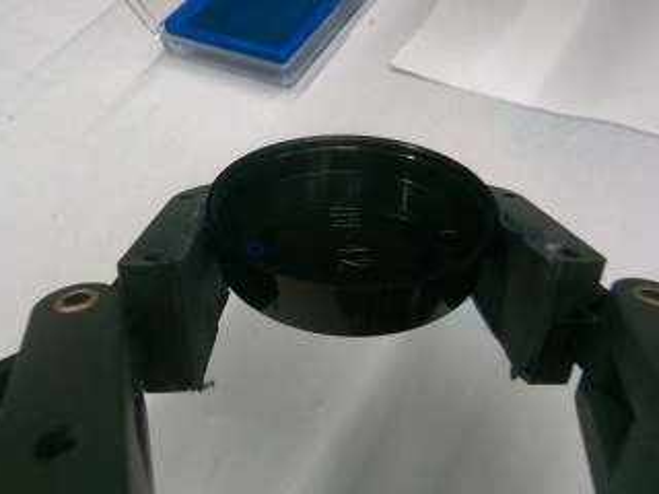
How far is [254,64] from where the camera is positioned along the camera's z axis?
0.741 feet

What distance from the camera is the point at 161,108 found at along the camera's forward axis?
233 mm

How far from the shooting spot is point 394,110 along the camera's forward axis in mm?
208

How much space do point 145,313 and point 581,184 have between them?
0.168m

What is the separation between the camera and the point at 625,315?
2.54 inches

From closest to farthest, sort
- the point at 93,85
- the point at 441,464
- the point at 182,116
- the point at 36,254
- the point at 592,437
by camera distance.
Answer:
the point at 592,437 < the point at 441,464 < the point at 36,254 < the point at 182,116 < the point at 93,85

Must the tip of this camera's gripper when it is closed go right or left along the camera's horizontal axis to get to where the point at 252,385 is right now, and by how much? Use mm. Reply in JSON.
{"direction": "left", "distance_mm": 29}

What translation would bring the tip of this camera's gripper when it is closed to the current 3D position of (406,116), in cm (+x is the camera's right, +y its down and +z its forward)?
(3.2, -5.5, 9.8)

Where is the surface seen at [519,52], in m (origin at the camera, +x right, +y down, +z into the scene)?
(0.092, -0.094, 0.216)

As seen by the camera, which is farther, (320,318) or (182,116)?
(182,116)

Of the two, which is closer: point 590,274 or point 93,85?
point 590,274

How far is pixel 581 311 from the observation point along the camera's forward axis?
70 mm

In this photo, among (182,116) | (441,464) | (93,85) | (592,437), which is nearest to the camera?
(592,437)

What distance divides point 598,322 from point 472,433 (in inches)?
3.15

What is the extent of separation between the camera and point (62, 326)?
0.064 meters

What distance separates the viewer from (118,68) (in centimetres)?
25.6

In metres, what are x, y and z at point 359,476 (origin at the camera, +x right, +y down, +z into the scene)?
(0.009, 0.069, 0.133)

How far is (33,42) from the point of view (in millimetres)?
285

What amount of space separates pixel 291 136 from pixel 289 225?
4.81 inches

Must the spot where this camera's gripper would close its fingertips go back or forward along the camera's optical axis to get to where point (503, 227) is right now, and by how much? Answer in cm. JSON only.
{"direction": "back", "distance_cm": 2.5}

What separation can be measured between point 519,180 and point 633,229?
1.69 inches

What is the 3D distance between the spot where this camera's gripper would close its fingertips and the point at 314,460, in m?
0.076

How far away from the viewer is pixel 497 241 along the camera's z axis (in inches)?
3.35

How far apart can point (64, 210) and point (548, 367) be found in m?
0.209

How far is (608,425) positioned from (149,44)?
0.950 feet

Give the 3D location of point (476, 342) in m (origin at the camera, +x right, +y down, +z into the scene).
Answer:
(0.049, 0.032, 0.149)

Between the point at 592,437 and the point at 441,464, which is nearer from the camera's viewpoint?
the point at 592,437
